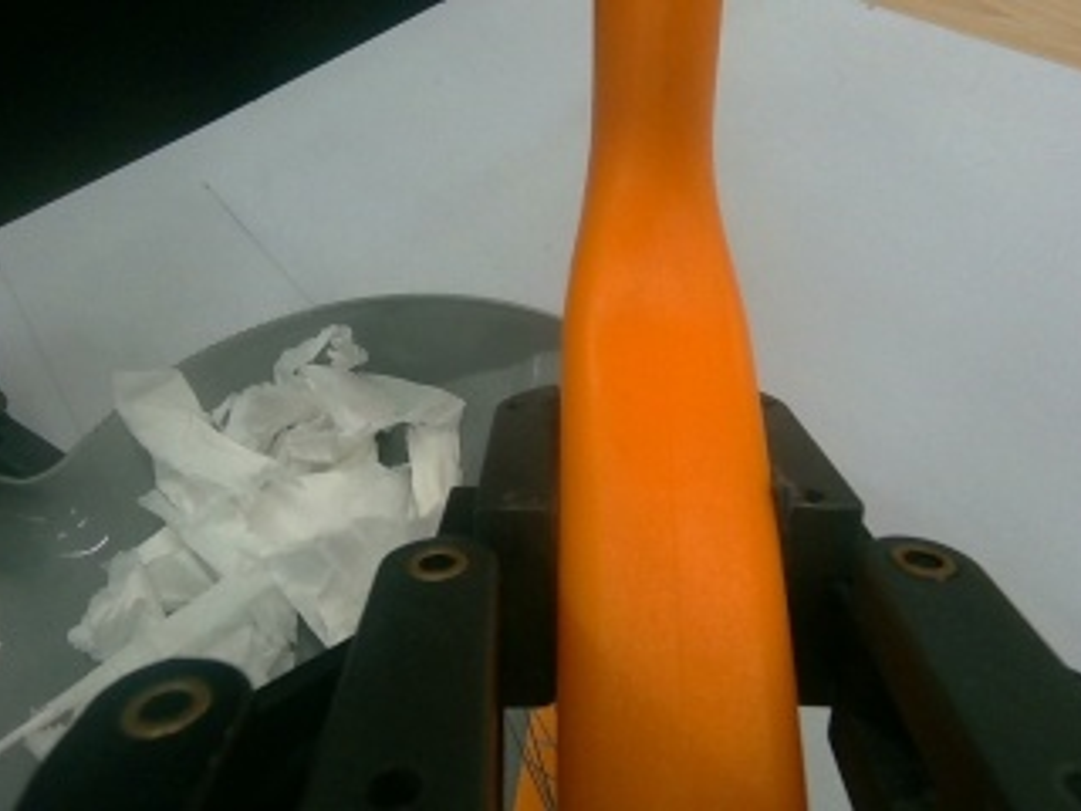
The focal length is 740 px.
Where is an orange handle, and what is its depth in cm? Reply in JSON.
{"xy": [673, 626], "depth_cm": 7.1}
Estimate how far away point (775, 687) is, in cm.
7.0
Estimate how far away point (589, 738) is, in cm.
6.9
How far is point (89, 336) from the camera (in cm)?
29.0
